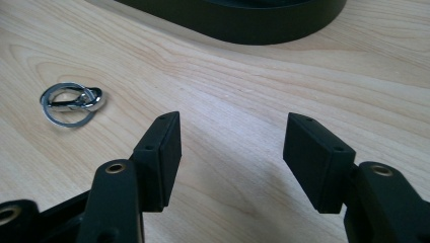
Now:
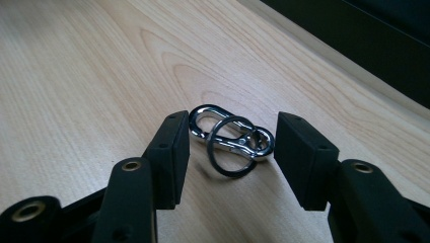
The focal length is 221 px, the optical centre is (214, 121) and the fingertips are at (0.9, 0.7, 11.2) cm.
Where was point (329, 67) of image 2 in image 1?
[156, 32]
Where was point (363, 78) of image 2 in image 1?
[181, 32]
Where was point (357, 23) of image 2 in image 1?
out of view
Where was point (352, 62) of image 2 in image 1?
[175, 24]
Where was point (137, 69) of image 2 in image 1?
[6, 75]
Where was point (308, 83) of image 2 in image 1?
[139, 48]
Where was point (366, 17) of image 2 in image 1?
out of view
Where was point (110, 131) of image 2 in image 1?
out of view
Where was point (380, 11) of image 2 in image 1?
out of view
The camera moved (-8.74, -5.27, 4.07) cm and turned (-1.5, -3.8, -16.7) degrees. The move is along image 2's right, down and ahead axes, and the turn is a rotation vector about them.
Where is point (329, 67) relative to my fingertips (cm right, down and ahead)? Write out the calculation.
Match in image 1: (156, 32)
Lens distortion: small
Corrected for the turn = (156, 32) rotated by (1.5, 3.8, 16.7) degrees = (199, 15)
Shift in x = 199 - 329 = -130 px
Pixels from centre = 199 - 214 = -15 px
Depth = (focal length * move right - pixels from centre * move ahead) / shift = (221 * (-8.74) - (-15) * 4.07) / (-130) = (-1931.54 - (-61.05)) / (-130) = -1870.49 / (-130) = 14.4 cm
Right of the camera = (x - centre x) * depth / focal length = (329 - 214) * 14.4 / 221 = 7.5 cm
Down from the camera = (y - centre y) * depth / focal length = (67 - 121) * 14.4 / 221 = -3.5 cm
From the fingertips = (right, down, depth) - fingertips = (7.5, -3.5, 14.4) - (0.9, 0.7, 11.2) = (6.6, -4.2, 3.2) cm
If I closed now, would that point be between the fingertips? no
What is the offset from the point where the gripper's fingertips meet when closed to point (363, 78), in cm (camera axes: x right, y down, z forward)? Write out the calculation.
Match in image 1: (181, 32)
Lens distortion: small
Corrected for the turn = (181, 32) rotated by (1.5, 3.8, 16.7) degrees = (223, 22)
Shift in x = 223 - 363 = -140 px
Pixels from centre = 223 - 214 = 9 px
Depth = (focal length * move right - pixels from centre * move ahead) / shift = (221 * (-8.74) - 9 * 4.07) / (-140) = (-1931.54 - 36.63) / (-140) = -1968.17 / (-140) = 14.1 cm
Right of the camera = (x - centre x) * depth / focal length = (363 - 214) * 14.1 / 221 = 9.5 cm
Down from the camera = (y - centre y) * depth / focal length = (78 - 121) * 14.1 / 221 = -2.7 cm
From the fingertips = (right, down, depth) - fingertips = (9.5, -2.7, 14.1) - (0.9, 0.7, 11.2) = (8.6, -3.4, 2.9) cm
If I closed now, would that point be between the fingertips? no
